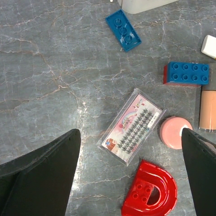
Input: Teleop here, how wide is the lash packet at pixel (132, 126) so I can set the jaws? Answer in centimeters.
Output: 6.3 cm
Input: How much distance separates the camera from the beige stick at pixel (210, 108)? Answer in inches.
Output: 12.7 in
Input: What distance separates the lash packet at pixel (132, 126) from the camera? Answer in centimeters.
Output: 33.3 cm
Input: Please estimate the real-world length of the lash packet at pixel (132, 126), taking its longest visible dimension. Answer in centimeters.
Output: 11.2 cm
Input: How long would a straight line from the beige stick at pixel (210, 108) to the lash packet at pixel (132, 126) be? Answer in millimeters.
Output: 133 mm
